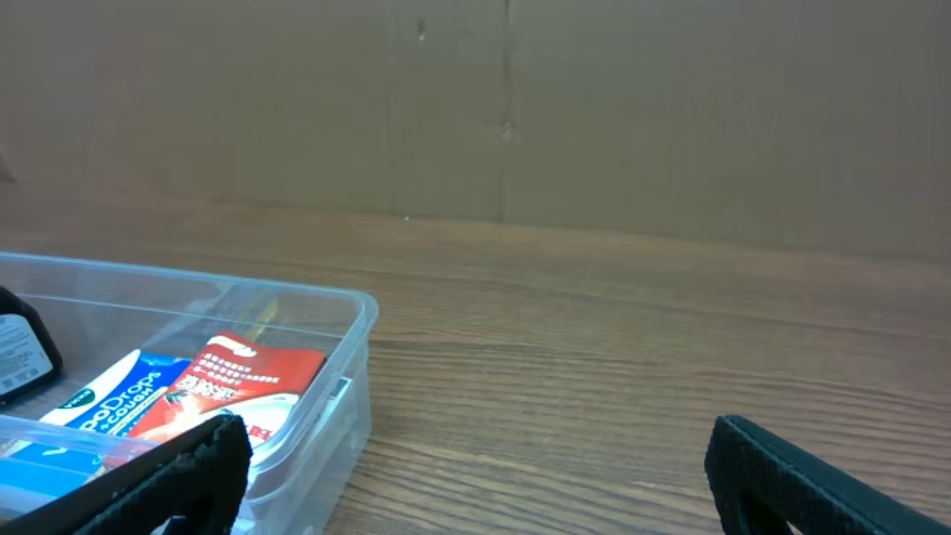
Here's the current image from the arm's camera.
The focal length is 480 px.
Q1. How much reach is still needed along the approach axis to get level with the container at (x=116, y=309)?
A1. Approx. 23.2 cm.

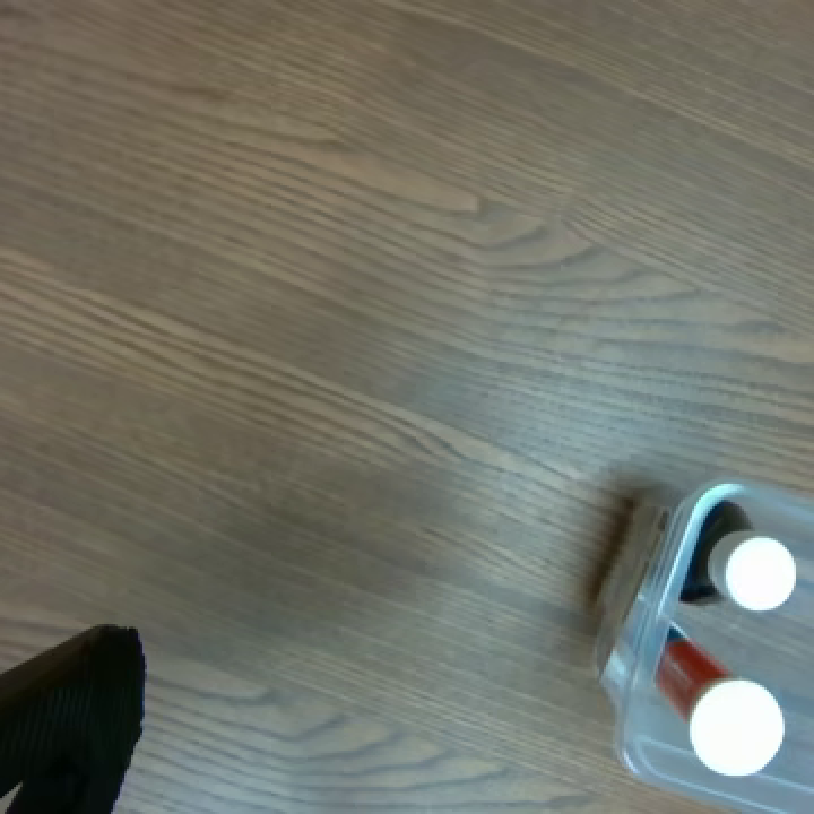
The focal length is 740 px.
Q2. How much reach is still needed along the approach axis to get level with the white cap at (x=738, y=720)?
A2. Approx. 11.7 cm.

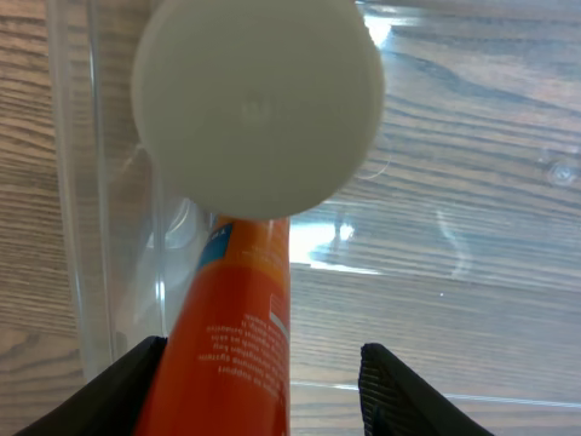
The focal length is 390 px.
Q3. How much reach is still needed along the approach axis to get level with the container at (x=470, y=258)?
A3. Approx. 8.4 cm.

